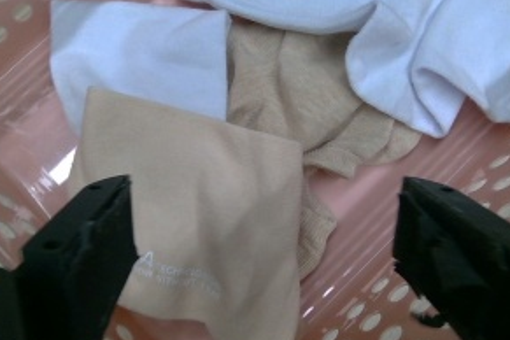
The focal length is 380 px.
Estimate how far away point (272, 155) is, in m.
0.144
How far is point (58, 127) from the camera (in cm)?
18.4
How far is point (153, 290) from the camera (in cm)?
14.4
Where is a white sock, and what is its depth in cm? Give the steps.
Location: (141, 49)
Edges: (51, 66), (225, 66)
Size in the image = 225 - 51 = 174 px
Real size ≈ 7.8 cm
Distance from the camera = focal length · real size / size in the image = 380 · 7.8 / 174 = 17.0 cm
